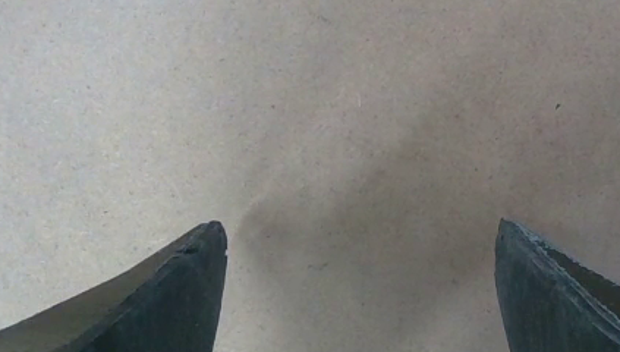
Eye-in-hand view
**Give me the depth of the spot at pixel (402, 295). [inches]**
approximately 6.5in

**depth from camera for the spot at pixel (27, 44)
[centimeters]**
approximately 16.4cm

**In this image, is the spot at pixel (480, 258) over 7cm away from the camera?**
yes

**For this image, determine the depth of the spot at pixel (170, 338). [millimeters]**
approximately 111mm

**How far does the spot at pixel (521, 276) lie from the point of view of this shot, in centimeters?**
approximately 12.2cm

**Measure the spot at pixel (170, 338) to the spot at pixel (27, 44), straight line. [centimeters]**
approximately 9.4cm

